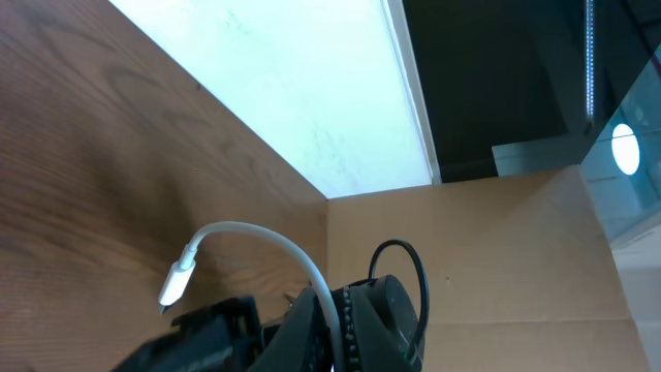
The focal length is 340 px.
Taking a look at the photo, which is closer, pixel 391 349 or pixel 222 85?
pixel 391 349

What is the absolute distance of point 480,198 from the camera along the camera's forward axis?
1009 mm

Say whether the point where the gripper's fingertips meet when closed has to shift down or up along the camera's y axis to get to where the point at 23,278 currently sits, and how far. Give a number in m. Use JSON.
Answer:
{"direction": "down", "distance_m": 0.056}

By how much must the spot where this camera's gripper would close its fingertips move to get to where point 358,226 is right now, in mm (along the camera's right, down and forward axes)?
(85, 98, 1008)

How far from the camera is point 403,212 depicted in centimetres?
107.2

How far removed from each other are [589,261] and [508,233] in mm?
198

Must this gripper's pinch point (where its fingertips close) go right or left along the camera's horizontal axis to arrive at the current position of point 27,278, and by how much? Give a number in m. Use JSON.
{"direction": "left", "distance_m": 0.300}

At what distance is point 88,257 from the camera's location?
384mm

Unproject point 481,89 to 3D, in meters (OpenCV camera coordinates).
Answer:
(0.302, -0.197, 0.678)

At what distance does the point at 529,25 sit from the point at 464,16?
11.6cm

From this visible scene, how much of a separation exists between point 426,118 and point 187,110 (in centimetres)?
49.5

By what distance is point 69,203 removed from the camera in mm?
373

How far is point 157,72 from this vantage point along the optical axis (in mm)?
523

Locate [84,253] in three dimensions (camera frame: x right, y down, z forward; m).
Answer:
(-0.285, 0.077, 0.379)

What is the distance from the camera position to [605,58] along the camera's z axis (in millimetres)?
622

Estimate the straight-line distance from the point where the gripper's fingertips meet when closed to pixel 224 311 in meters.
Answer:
0.12

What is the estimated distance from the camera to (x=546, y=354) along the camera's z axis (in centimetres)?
82.0

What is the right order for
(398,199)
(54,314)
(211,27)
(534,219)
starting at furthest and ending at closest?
(398,199) > (534,219) > (211,27) > (54,314)

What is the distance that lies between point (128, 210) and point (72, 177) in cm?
7.9

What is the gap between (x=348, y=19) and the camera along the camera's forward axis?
505 millimetres

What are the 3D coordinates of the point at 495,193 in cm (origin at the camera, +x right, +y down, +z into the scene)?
(48.5, 2.1, 100.2)

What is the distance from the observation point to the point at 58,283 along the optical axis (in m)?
0.35

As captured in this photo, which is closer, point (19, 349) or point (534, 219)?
point (19, 349)

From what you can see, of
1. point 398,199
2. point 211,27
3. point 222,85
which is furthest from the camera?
point 398,199

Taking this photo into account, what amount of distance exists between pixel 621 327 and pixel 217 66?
41.94 inches

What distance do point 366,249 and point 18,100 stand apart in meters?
0.89

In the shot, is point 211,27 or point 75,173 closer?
point 75,173
